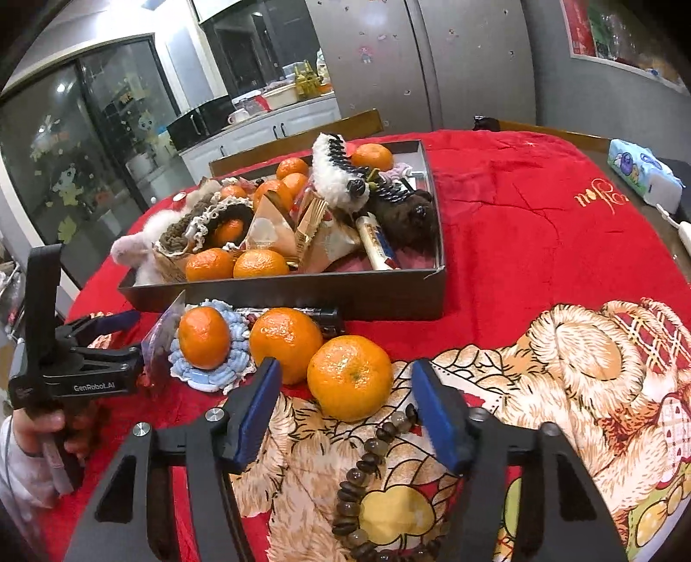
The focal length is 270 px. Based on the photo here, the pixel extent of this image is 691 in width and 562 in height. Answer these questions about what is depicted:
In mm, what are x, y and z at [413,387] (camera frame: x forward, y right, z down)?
(107, 29, 40)

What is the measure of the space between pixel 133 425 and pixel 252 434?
161 mm

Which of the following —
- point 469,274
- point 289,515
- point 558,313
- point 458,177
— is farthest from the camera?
point 458,177

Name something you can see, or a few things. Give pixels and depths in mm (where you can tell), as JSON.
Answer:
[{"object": "dark tray", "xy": [381, 294], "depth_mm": 138}, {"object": "tissue pack", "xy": [643, 172]}, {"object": "bead bracelet", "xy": [366, 471]}, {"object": "crocheted blue doily", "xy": [232, 363], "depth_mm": 149}]

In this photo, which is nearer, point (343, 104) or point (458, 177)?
point (458, 177)

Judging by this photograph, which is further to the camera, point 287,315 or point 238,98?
point 238,98

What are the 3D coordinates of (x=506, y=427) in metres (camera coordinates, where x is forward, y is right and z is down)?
(0.066, 0.052, 0.043)

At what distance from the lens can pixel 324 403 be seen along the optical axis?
0.110 m

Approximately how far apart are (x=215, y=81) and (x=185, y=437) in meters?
2.409

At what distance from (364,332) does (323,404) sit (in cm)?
5.5

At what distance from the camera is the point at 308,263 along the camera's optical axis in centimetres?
17.2

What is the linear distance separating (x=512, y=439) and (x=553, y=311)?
10.5 centimetres

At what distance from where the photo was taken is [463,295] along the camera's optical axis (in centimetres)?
15.2

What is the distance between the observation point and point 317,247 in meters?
0.168

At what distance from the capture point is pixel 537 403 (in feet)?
0.316

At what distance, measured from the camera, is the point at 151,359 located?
0.446 ft

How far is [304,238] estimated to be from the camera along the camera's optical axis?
0.552ft

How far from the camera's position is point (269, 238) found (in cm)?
18.6
